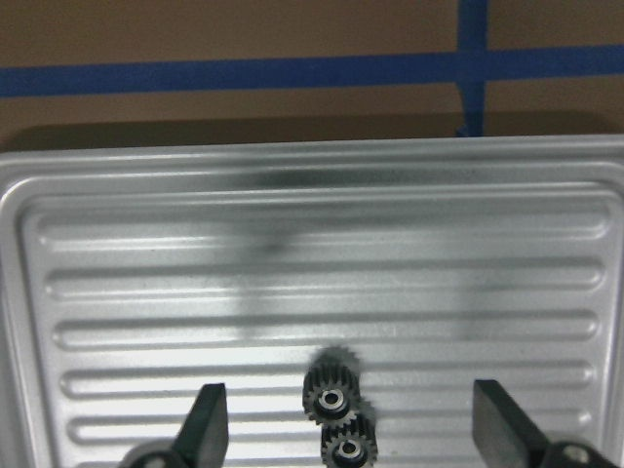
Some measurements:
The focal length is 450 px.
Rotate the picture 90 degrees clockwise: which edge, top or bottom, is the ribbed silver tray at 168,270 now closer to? top
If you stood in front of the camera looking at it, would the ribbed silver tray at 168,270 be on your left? no
